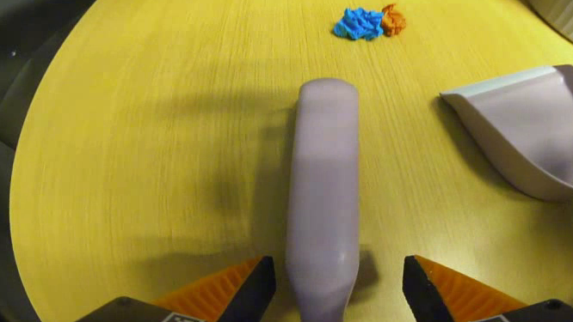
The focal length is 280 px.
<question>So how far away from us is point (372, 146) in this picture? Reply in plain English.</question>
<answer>The estimated depth of point (372, 146) from the camera is 19.1 centimetres.</answer>
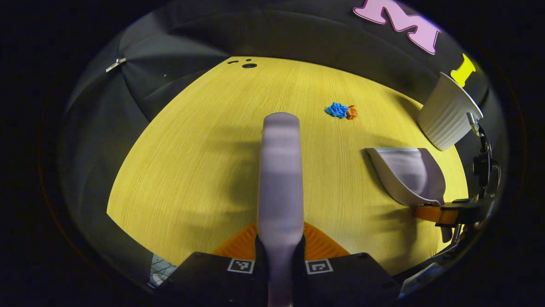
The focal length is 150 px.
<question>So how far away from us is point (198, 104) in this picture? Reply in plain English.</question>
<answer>The estimated depth of point (198, 104) from the camera is 31.2 centimetres.</answer>
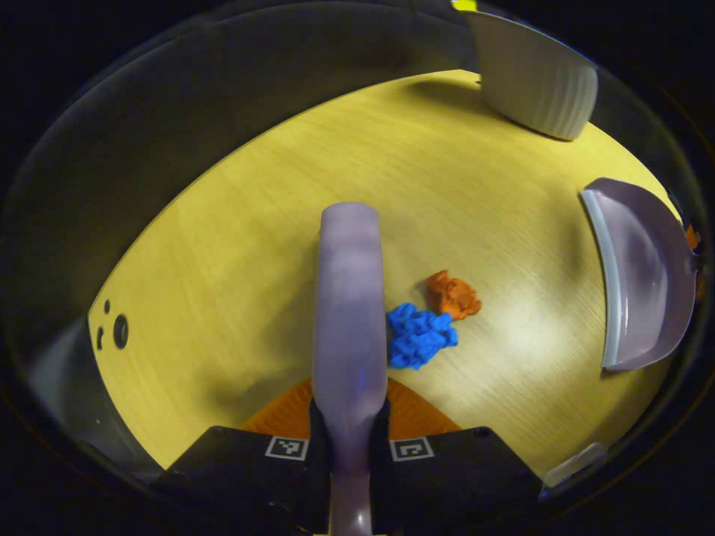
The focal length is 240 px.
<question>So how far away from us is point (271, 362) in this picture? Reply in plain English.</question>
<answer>The estimated depth of point (271, 362) from the camera is 14.8 centimetres.</answer>
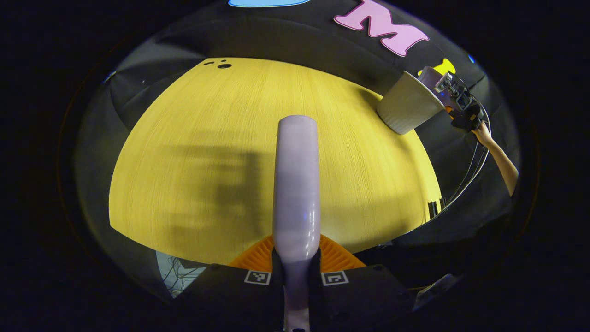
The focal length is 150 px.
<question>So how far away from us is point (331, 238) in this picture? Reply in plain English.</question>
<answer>The estimated depth of point (331, 238) from the camera is 23.5 centimetres.</answer>
